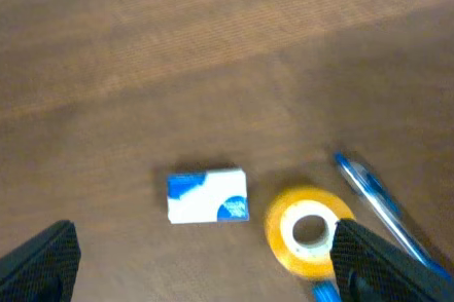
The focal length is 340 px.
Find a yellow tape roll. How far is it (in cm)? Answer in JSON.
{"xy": [304, 200], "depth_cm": 21.3}
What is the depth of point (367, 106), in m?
0.233
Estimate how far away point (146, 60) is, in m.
0.254
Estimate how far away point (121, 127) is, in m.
0.250
